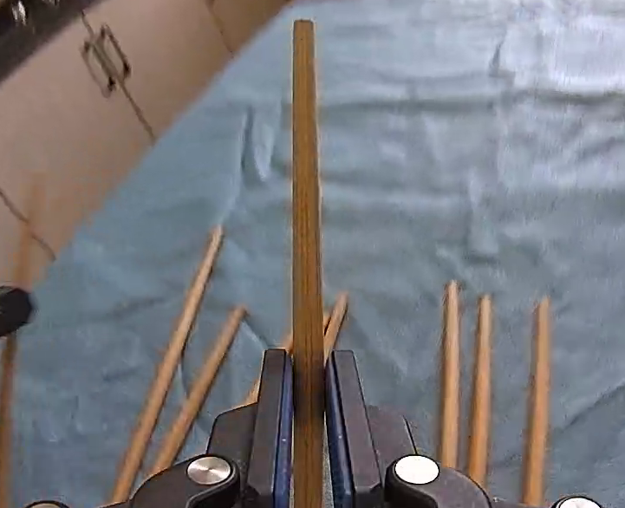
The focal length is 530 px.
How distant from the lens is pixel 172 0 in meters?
1.20

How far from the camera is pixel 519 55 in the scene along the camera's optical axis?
386 millimetres

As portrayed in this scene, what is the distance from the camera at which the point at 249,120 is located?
440 millimetres

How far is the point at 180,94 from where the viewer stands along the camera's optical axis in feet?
4.21

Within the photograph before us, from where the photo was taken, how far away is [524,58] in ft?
1.25

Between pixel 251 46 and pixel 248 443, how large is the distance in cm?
53.4

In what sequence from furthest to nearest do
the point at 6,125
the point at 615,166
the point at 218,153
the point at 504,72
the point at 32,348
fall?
the point at 6,125
the point at 218,153
the point at 504,72
the point at 32,348
the point at 615,166

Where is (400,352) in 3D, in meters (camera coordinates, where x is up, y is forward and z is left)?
(-0.047, 0.251, -0.042)

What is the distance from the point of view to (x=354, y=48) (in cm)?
47.4

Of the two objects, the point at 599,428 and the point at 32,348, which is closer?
the point at 599,428

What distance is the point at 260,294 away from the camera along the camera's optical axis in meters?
0.30

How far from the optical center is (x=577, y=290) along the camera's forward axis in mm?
238

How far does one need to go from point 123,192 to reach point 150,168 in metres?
0.03

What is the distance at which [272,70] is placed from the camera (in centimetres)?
49.4

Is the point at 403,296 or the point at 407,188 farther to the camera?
the point at 407,188

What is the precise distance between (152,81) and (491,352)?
116.3 cm

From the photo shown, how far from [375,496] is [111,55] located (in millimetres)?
1196

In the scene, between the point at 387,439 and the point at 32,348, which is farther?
the point at 32,348

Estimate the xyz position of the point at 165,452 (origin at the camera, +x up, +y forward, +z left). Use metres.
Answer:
(-0.099, 0.245, 0.073)

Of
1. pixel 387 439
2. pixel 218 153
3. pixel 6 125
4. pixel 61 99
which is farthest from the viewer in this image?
pixel 61 99

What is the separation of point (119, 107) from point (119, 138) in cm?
7.2

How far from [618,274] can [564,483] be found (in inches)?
4.33

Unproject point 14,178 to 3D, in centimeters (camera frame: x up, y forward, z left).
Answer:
(14.3, 91.7, 58.2)
